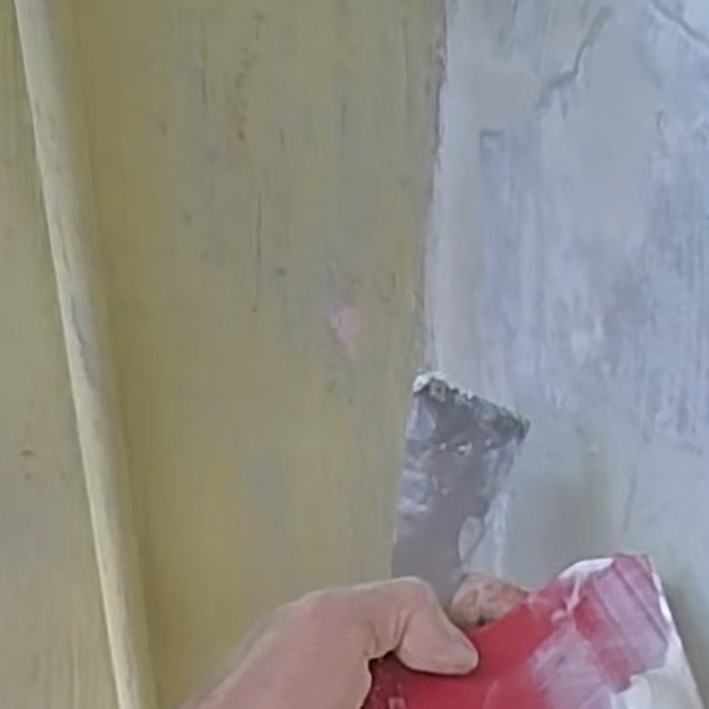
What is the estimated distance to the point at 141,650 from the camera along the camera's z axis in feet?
1.463

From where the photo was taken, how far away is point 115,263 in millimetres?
380

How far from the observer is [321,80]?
0.399m

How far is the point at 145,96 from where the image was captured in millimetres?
362

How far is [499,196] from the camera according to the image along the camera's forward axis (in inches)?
16.21

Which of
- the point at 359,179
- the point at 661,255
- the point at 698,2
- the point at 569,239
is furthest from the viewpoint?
the point at 359,179

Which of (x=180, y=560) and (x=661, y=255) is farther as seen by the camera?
(x=180, y=560)

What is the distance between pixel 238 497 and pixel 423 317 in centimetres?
11.8

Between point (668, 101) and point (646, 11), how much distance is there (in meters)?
0.028

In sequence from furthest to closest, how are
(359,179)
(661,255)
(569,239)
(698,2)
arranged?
1. (359,179)
2. (569,239)
3. (661,255)
4. (698,2)

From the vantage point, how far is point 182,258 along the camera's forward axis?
39.3 cm

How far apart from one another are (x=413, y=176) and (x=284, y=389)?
0.106m

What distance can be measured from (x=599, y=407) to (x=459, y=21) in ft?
0.522

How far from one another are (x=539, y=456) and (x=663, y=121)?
6.11 inches

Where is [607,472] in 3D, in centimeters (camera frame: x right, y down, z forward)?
(9.9, 4.6, 39.6)

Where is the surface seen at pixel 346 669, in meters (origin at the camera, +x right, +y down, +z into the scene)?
(-0.002, 0.091, 0.285)

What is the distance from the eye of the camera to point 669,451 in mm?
364

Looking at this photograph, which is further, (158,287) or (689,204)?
(158,287)

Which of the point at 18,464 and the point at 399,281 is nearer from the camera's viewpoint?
the point at 18,464

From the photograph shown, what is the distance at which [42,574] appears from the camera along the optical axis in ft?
1.364

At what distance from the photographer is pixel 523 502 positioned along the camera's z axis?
450 mm

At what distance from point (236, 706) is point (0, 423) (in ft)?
0.534

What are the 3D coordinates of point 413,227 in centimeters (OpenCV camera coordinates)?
(2.5, -5.5, 44.7)
